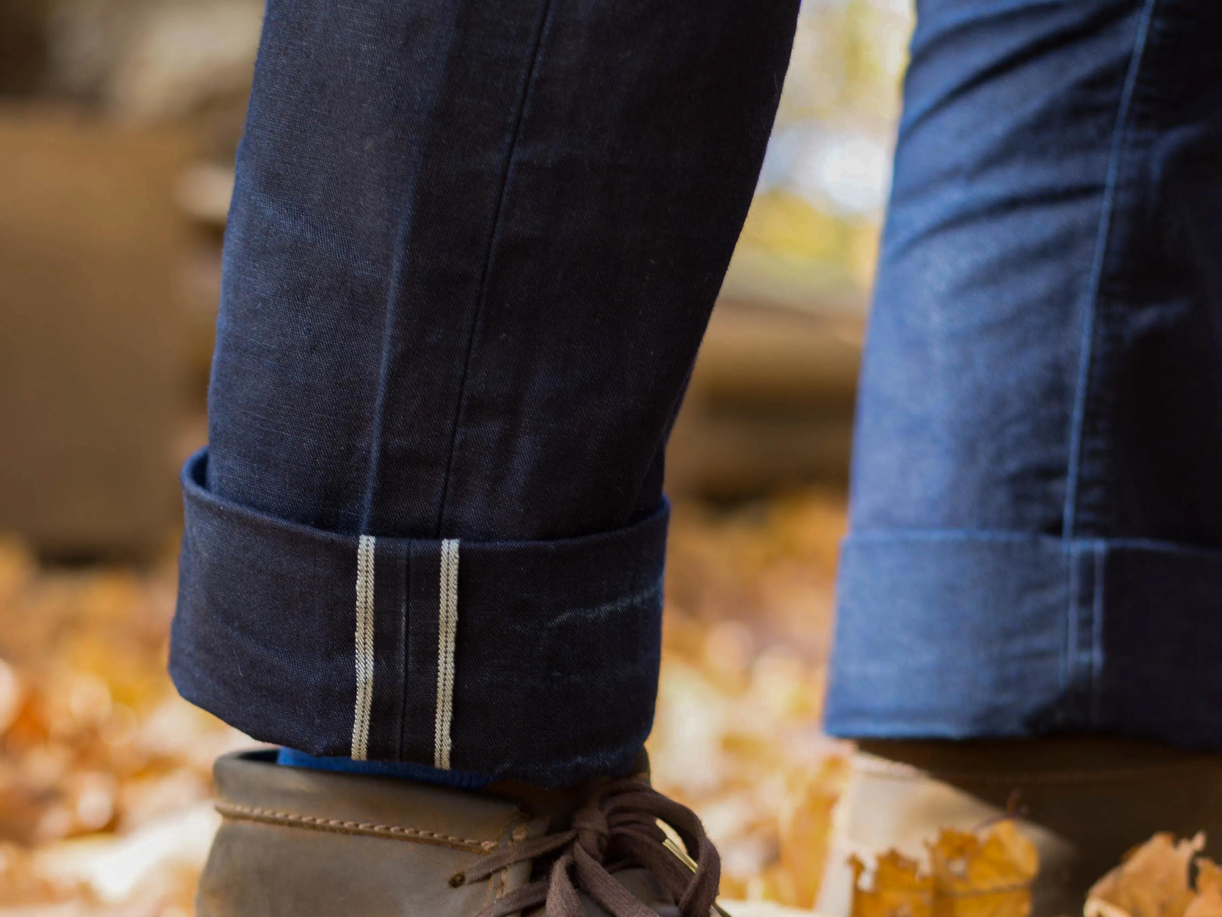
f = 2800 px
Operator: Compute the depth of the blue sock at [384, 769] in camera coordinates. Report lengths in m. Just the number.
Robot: 0.925
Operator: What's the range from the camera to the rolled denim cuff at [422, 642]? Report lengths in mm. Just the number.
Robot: 875
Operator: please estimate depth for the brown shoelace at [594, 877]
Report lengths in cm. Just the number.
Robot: 88.9
